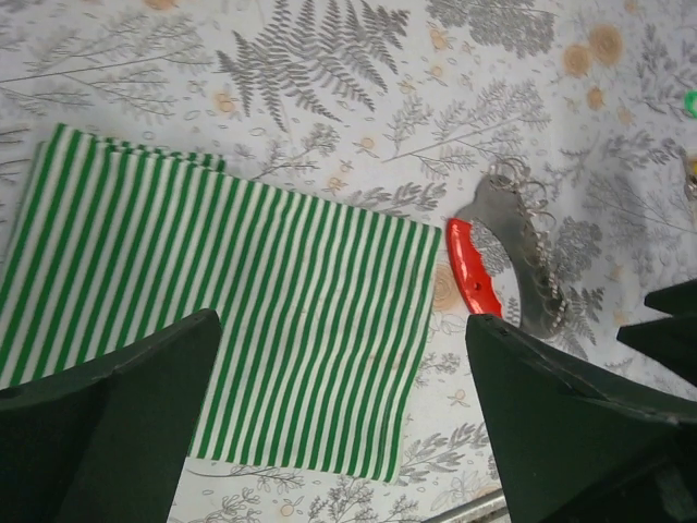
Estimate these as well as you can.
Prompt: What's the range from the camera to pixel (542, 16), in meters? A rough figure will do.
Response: 0.38 meters.

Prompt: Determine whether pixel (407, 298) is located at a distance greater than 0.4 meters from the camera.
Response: No.

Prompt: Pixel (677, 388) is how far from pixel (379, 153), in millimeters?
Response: 382 millimeters.

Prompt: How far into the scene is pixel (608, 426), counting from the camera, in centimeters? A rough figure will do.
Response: 7 centimeters.

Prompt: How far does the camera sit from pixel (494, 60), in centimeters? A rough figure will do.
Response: 36 centimeters.

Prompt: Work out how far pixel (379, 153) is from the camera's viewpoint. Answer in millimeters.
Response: 329 millimeters.

